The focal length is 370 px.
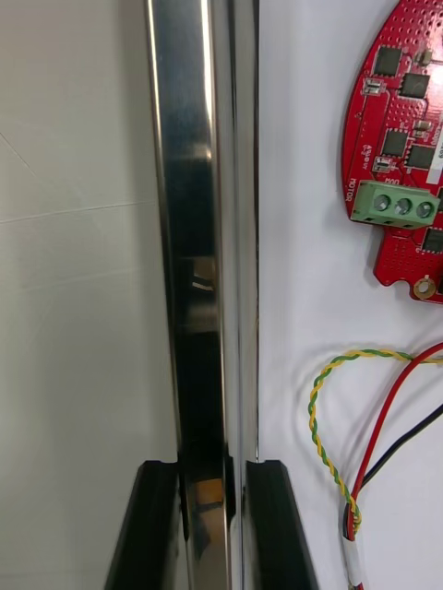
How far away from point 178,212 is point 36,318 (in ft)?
0.20

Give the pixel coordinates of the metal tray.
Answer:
(198, 230)

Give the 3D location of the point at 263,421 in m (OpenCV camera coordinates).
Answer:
(0.016, 0.042, 0.119)

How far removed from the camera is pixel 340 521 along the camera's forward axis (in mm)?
134

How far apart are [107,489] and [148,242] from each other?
8.9 cm

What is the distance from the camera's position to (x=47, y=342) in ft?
0.36

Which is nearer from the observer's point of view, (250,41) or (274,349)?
(250,41)

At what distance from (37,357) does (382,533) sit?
141 mm

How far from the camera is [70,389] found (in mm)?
115

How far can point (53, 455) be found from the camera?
12.2cm

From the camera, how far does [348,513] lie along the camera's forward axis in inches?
5.10

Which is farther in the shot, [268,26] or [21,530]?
[21,530]

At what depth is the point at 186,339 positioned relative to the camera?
0.271 ft

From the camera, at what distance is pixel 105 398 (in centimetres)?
11.6

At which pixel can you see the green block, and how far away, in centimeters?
(396,206), 8.5 centimeters

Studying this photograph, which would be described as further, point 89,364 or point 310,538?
point 310,538

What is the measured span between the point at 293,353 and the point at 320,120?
0.07 m

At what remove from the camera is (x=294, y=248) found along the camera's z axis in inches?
4.06

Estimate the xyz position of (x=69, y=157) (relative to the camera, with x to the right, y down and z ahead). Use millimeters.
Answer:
(-38, -36, 94)
